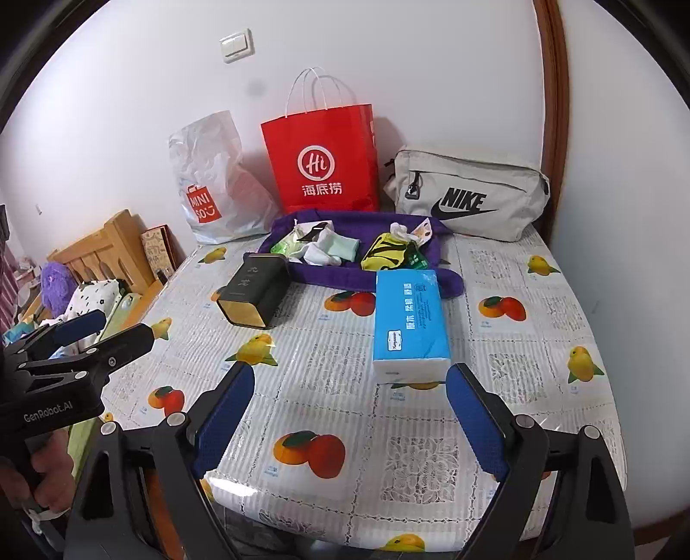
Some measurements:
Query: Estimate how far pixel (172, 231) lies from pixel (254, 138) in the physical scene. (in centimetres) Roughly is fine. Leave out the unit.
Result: 52
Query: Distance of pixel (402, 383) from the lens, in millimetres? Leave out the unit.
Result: 309
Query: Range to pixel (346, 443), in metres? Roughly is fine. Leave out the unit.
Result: 0.26
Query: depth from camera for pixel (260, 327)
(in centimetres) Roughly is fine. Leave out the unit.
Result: 41
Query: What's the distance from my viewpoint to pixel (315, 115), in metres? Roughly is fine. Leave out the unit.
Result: 0.45
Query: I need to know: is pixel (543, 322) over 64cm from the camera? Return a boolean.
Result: false
